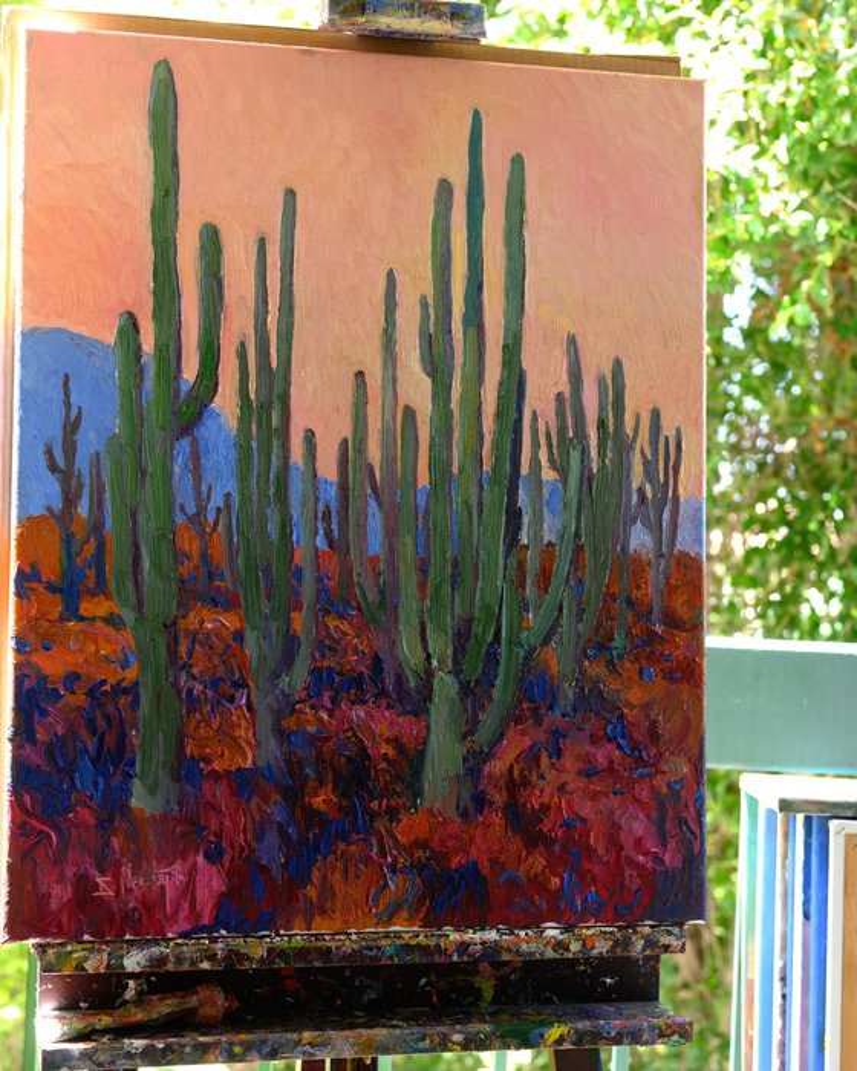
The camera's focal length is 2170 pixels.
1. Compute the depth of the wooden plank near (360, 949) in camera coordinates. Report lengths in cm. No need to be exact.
About 123 centimetres.
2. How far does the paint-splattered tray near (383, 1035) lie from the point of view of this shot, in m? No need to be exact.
About 1.23 metres.
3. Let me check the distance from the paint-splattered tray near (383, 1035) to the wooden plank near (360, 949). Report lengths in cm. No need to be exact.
About 5 centimetres.
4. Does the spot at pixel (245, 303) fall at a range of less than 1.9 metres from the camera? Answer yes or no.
Yes.
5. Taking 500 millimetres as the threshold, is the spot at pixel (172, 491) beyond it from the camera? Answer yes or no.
Yes.
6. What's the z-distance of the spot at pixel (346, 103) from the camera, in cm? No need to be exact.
About 123 centimetres.
